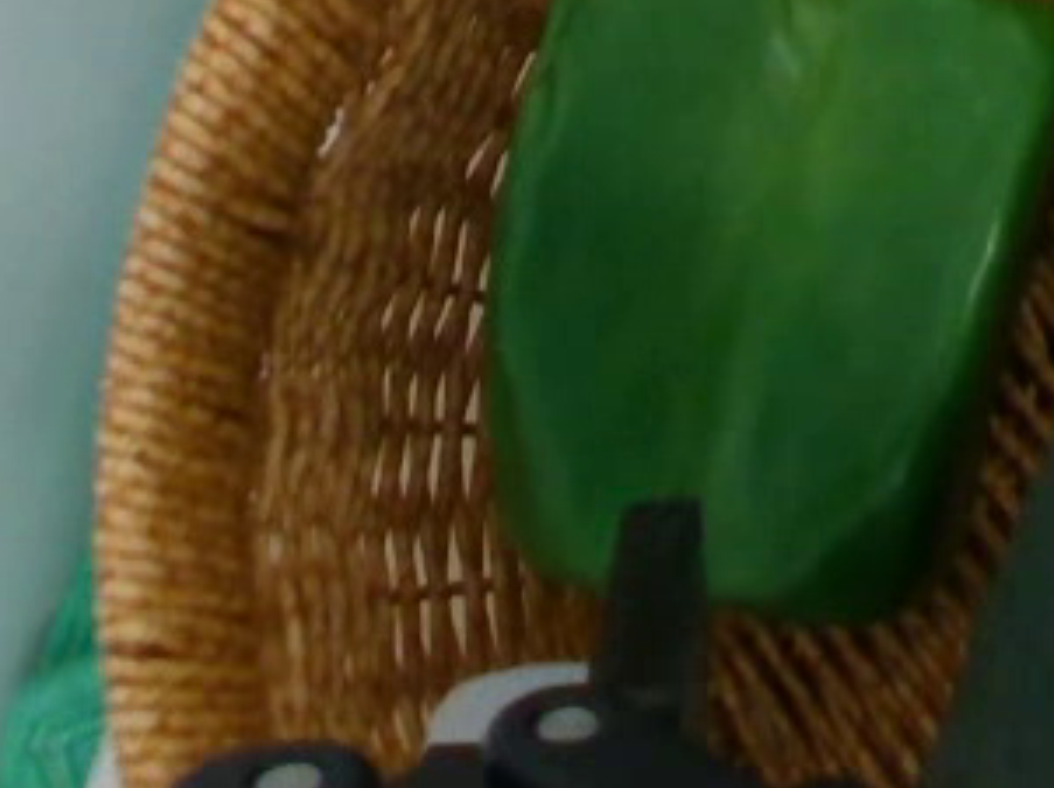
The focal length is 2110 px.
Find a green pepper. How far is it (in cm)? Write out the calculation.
Position in the image: (775, 194)
Edges: (508, 177), (1002, 322)
Apparent span = √((1002 - 508)² + (322 - 177)²) = 515 px
Real span ≈ 5.5 cm
Depth = focal length × real span / apparent span = 2110 × 5.5 / 515 = 22.5 cm
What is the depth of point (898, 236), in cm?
22.2
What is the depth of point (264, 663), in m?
0.245
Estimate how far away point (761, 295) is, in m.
0.224
